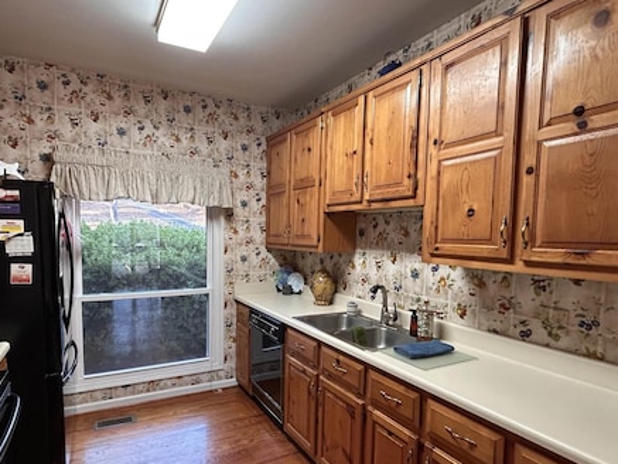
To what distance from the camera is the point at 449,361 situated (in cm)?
175

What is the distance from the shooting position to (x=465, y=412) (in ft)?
4.46

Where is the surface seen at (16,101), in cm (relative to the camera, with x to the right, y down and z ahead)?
(-205, -90, 255)

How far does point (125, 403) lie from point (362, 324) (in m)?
2.07

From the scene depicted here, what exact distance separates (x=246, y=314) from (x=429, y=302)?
1.54 m

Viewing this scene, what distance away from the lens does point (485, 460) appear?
4.20 ft

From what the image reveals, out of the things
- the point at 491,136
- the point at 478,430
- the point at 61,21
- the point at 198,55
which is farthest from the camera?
the point at 198,55

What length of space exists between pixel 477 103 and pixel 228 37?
1.47 metres

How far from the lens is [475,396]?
137 centimetres

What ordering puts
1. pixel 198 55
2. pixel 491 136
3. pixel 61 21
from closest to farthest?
pixel 491 136, pixel 61 21, pixel 198 55

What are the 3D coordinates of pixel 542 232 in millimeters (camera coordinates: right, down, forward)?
(839, 11, 1451)

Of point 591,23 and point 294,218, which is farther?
point 294,218

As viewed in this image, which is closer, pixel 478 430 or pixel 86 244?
pixel 478 430

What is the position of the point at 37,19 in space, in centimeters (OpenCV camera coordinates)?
(-151, -117, 207)

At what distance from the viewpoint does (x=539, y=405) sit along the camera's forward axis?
1322 millimetres

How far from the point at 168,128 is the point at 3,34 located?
115cm

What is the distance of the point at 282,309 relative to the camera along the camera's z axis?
281 centimetres

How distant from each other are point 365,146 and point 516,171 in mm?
967

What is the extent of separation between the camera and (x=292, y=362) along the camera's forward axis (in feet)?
7.98

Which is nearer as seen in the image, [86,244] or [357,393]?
[357,393]

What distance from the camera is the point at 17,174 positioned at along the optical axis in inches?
79.0

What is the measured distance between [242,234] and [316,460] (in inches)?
77.3

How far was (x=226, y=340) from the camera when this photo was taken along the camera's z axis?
3380mm
